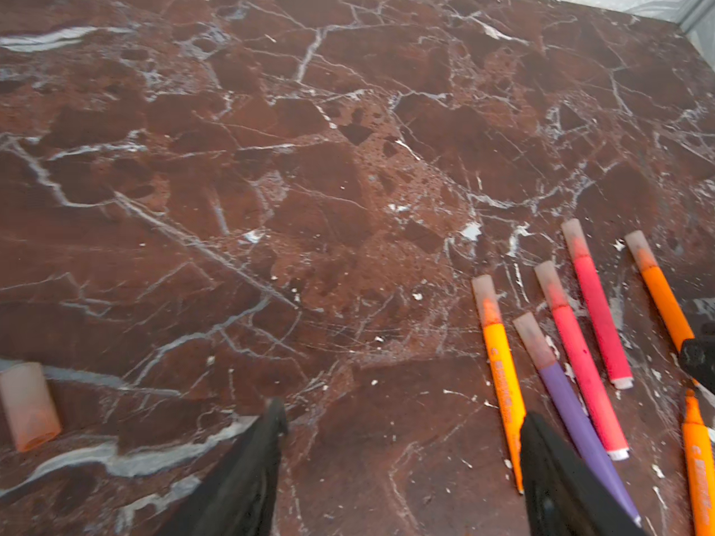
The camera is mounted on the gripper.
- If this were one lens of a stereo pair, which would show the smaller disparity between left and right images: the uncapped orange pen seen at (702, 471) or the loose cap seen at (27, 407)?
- the uncapped orange pen
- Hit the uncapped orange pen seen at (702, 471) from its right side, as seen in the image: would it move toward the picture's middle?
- yes
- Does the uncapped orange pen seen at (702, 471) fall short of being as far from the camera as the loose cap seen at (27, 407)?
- no
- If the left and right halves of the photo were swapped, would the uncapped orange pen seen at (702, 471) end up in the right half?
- no
